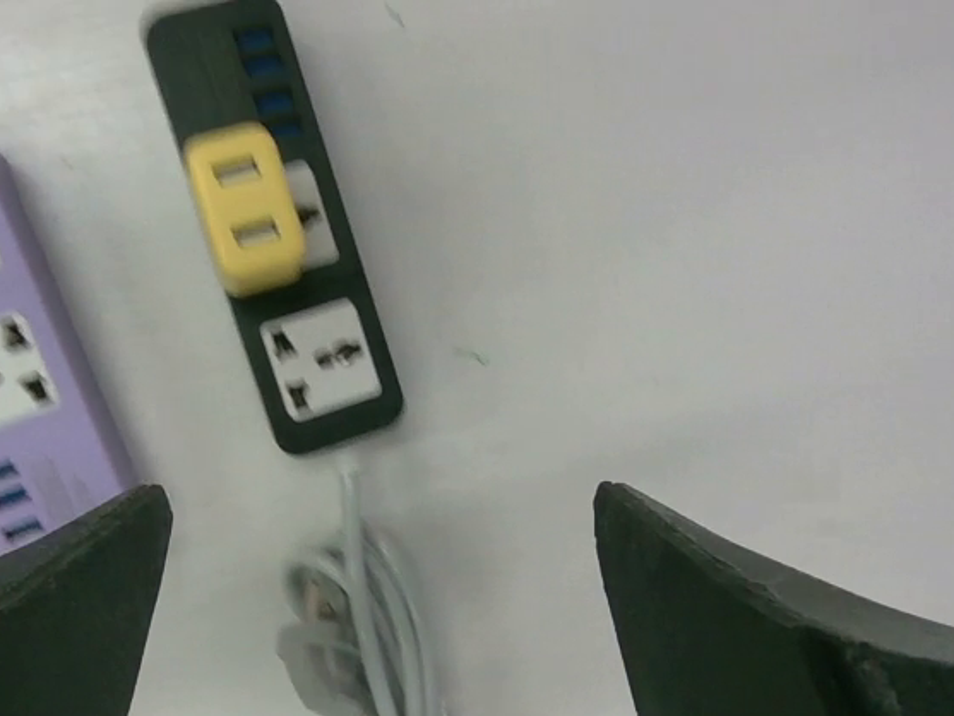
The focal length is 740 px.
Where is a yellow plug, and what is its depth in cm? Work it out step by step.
Location: (235, 161)
Edge pixels: (222, 129), (271, 287)
Span in the image = sqrt((271 - 222)^2 + (287 - 129)^2) = 165 px
Actual span ≈ 4.6 cm
Depth = focal length * actual span / span in the image = 740 * 4.6 / 165 = 20.6 cm
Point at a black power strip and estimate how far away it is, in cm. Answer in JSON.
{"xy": [220, 47], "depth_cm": 24.6}
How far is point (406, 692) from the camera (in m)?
0.287
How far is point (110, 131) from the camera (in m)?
0.272
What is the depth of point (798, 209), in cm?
33.2
